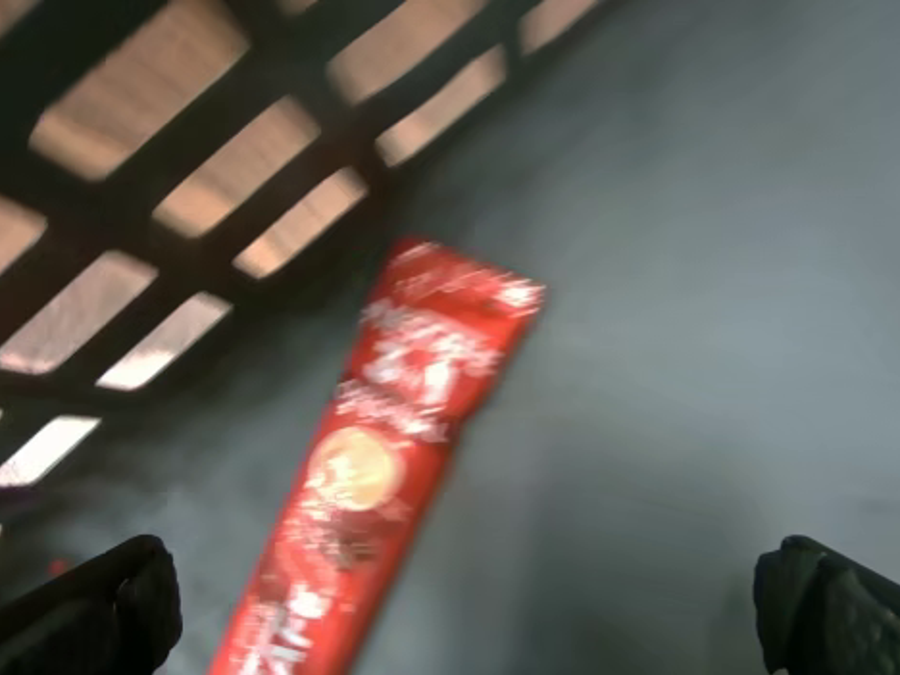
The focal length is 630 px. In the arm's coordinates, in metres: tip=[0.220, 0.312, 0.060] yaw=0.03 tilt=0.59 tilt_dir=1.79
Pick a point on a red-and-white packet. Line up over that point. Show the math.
Red-and-white packet: at (450, 308)
Where the gripper would land: (497, 523)
Gap right in the image ≈ -0.010 m
Gap up in the image ≈ 0.047 m
Image right, in the arm's axes = (cos(yaw), sin(yaw)) = (cos(0.03), sin(0.03)) = (1.000, 0.030)
Image up, in the arm's axes = (-sin(yaw), cos(yaw)) = (-0.030, 1.000)
Move = gap right × image right + gap up × image up = -0.010 × (1.000, 0.030) + 0.047 × (-0.030, 1.000) = (-0.011, 0.047) m
New position = tip + move = (0.220, 0.312) + (-0.011, 0.047) = (0.209, 0.359) m
Distance to move = √((-0.011)² + 0.047²) = 0.048 m
Lined up already (within 0.02 m)? 0.048 ≥ 0.02, so no
